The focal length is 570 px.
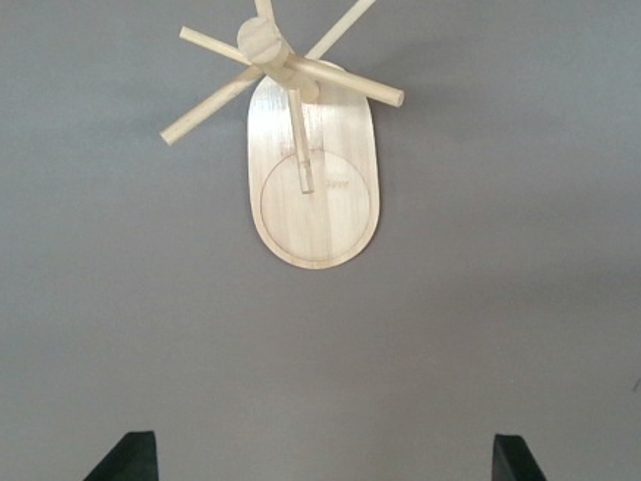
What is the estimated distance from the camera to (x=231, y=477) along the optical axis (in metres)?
0.69

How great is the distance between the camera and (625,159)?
0.60 m

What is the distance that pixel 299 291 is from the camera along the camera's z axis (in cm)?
64.9

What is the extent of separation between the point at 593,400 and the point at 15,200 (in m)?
0.70

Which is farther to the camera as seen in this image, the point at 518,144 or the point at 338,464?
the point at 338,464

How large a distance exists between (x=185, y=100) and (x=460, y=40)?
0.30 m

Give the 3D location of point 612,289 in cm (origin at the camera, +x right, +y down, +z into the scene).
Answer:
(33.0, 5.5, 62.0)

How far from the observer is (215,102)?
0.37 m

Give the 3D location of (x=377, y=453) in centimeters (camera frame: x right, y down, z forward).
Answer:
(6.8, 25.6, 67.3)

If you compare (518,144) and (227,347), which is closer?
(518,144)

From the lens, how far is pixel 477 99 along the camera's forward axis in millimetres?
601

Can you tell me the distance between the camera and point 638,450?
0.65 metres

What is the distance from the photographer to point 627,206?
60.5 centimetres

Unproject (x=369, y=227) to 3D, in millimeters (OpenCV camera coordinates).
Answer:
(54, -14, 624)

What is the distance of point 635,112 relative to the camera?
590mm

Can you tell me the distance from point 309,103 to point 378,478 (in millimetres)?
445

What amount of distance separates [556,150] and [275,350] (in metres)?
0.39

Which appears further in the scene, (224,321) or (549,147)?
(224,321)

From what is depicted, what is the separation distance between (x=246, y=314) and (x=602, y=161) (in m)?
0.43

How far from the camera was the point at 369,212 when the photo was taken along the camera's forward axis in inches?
24.48

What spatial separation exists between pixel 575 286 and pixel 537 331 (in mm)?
67
